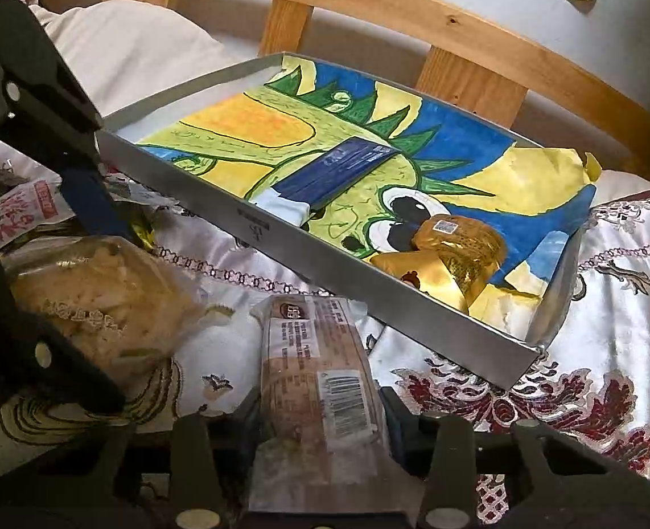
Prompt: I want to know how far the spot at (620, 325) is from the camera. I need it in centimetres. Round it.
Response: 21 cm.

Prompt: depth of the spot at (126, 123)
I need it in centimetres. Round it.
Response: 32 cm.

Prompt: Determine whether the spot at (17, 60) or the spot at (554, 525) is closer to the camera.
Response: The spot at (554, 525).

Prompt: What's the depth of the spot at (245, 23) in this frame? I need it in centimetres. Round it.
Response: 46 cm.

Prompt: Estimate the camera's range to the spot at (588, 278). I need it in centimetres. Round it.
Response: 25 cm.

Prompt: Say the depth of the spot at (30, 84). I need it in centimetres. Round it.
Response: 12 cm.

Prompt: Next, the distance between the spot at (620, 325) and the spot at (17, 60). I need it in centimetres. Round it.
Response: 32 cm.

